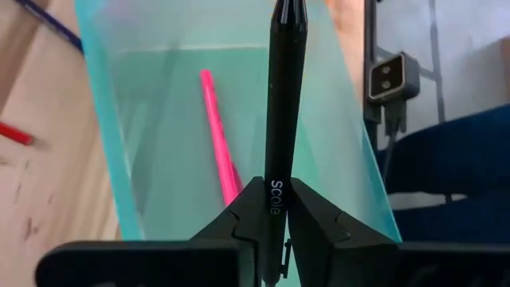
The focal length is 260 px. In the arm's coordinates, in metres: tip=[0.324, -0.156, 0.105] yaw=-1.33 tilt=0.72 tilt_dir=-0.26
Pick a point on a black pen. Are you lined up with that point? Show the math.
Black pen: at (289, 22)
Going straight down, the gripper lands at: (213, 203)
Offset right in the picture ~ -0.020 m (as if seen from straight overhead; perspective puts the point's pixel right of the landing spot)
Offset up in the picture ~ 0.042 m
Picture right, in the arm's axes = (cos(yaw), sin(yaw)) = (cos(-1.33), sin(-1.33)) = (0.238, -0.971)
Picture up, in the arm's axes = (-sin(yaw), cos(yaw)) = (0.971, 0.238)
Move = offset right * picture right + offset up * picture up = -0.020 * (0.238, -0.971) + 0.042 * (0.971, 0.238) = (0.036, 0.029) m
Target = tip + move = (0.324, -0.156) + (0.036, 0.029) = (0.360, -0.127) m
Length of the move = sqrt(0.036**2 + 0.029**2) = 0.046 m
Lined up (within 0.02 m)? 0.046 >= 0.02, so no
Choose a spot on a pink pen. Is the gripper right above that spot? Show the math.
Pink pen: at (231, 183)
Going straight down, the gripper lands at: (213, 203)
Offset right in the picture ~ 0.012 m
Offset up in the picture ~ 0.017 m
Picture right, in the arm's axes = (cos(yaw), sin(yaw)) = (cos(-1.33), sin(-1.33)) = (0.238, -0.971)
Picture up, in the arm's axes = (-sin(yaw), cos(yaw)) = (0.971, 0.238)
Move = offset right * picture right + offset up * picture up = 0.012 * (0.238, -0.971) + 0.017 * (0.971, 0.238) = (0.019, -0.008) m
Target = tip + move = (0.324, -0.156) + (0.019, -0.008) = (0.343, -0.164) m
Length of the move = sqrt(0.019**2 + (-0.008)**2) = 0.021 m
Lined up (within 0.02 m)? 0.021 >= 0.02, so no
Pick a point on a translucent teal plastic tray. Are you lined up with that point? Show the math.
Translucent teal plastic tray: at (154, 40)
Going straight down, the gripper lands at: (213, 203)
Offset right in the picture ~ -0.060 m
Offset up in the picture ~ 0.137 m
Picture right, in the arm's axes = (cos(yaw), sin(yaw)) = (cos(-1.33), sin(-1.33)) = (0.238, -0.971)
Picture up, in the arm's axes = (-sin(yaw), cos(yaw)) = (0.971, 0.238)
Move = offset right * picture right + offset up * picture up = -0.060 * (0.238, -0.971) + 0.137 * (0.971, 0.238) = (0.119, 0.091) m
Target = tip + move = (0.324, -0.156) + (0.119, 0.091) = (0.443, -0.065) m
Length of the move = sqrt(0.119**2 + 0.091**2) = 0.150 m
Lined up (within 0.02 m)? 0.150 >= 0.02, so no
